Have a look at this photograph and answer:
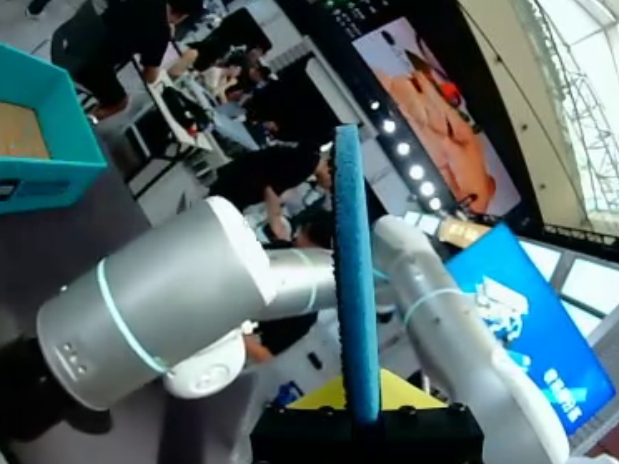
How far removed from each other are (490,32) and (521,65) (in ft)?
2.430

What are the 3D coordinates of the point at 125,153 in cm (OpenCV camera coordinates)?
(-169.1, -69.1, 283.1)

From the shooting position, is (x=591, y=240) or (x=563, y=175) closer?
(x=591, y=240)

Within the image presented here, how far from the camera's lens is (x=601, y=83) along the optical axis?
3.314 m

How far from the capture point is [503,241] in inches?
55.06

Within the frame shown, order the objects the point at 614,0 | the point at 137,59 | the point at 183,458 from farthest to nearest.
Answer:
the point at 614,0 > the point at 137,59 > the point at 183,458

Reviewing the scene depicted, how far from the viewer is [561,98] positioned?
4157mm

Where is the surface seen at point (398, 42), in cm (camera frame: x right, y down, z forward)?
(137.9, -322.0, 519.2)

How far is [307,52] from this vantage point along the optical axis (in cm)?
543.4

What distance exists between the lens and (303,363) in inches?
138.03

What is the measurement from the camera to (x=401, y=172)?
587.1 centimetres

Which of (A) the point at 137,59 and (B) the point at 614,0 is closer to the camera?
(A) the point at 137,59

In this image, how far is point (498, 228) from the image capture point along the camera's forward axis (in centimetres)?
142.4

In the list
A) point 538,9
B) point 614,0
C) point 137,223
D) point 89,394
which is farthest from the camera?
point 538,9

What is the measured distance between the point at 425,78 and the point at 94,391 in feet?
20.021

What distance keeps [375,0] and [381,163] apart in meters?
2.971

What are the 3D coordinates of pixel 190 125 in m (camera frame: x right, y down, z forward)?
(-0.754, -0.647, 2.030)

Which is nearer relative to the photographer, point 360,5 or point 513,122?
point 513,122

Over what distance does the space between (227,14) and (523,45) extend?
5025 mm

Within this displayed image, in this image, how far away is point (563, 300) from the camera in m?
2.796

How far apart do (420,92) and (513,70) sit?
1.616 m

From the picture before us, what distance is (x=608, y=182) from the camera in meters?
3.772

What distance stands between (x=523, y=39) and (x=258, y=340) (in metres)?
5.664
